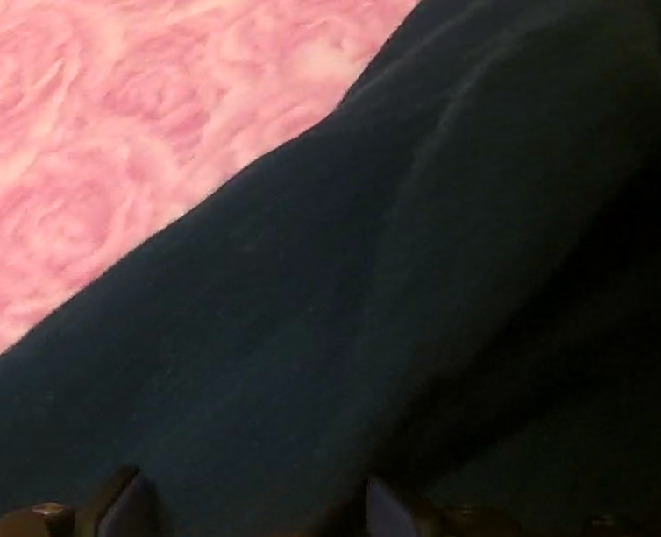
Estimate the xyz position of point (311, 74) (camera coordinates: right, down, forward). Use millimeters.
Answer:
(-8, -95, 312)

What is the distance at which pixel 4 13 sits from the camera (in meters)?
0.375

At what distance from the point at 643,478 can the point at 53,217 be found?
0.260 m

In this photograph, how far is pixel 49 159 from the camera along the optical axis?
301mm

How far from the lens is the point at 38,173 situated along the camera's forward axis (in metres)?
0.297

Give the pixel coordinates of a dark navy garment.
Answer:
[490,252]

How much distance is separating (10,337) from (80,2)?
0.235 metres

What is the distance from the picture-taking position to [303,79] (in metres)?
0.311

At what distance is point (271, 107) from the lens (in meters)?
0.303

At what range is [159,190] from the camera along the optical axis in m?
0.284

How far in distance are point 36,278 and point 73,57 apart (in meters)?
0.150

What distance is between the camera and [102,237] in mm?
273

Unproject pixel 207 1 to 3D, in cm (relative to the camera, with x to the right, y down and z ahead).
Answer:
(-6.8, -15.6, 35.4)

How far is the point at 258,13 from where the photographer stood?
0.342 meters
